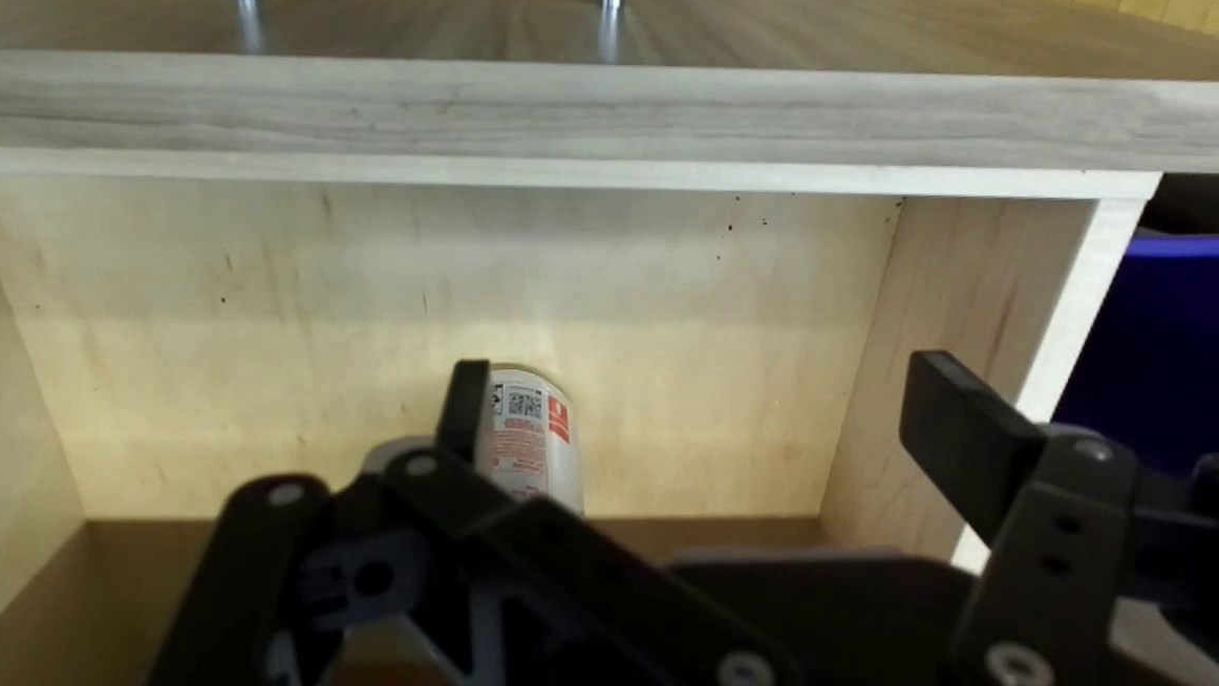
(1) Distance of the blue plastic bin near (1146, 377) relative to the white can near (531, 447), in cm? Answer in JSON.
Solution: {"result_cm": 65.8}
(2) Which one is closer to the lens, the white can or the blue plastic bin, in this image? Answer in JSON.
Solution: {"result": "white can"}
